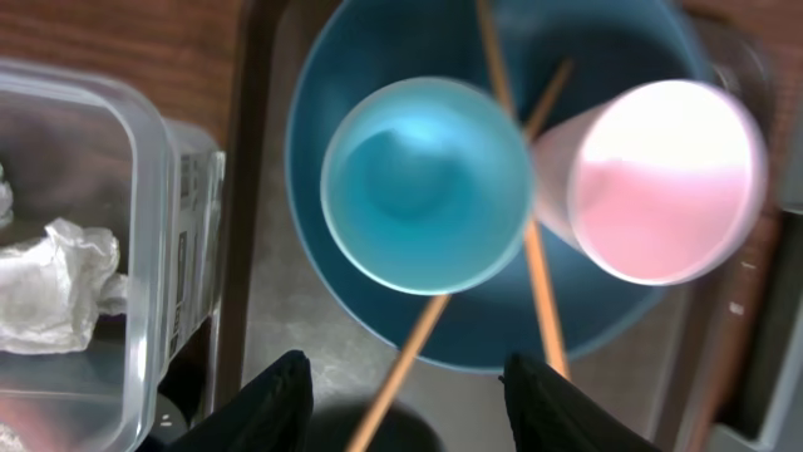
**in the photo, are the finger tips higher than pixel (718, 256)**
No.

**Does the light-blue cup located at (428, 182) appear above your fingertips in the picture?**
Yes.

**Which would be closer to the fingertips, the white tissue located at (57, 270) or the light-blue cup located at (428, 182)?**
The light-blue cup.

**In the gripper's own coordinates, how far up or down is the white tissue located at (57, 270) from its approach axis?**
Down 2.7 cm.

